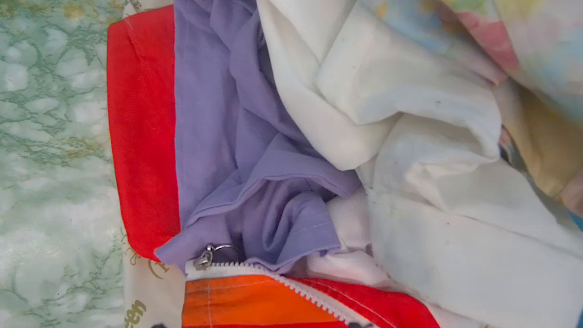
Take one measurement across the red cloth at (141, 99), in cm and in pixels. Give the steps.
Real span ~ 18.3 cm
Edge pixels: (139, 13), (146, 257)
Span in the image = sqrt((146 - 139)**2 + (257 - 13)**2) = 244 px
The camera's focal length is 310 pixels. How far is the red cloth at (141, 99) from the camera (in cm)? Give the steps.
Depth = focal length * real span / span in the image = 310 * 18.3 / 244 = 23.2 cm
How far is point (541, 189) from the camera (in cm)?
17.7
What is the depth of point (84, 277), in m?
0.241
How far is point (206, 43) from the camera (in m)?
0.247
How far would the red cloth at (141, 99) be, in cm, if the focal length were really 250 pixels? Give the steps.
Depth = focal length * real span / span in the image = 250 * 18.3 / 244 = 18.8 cm
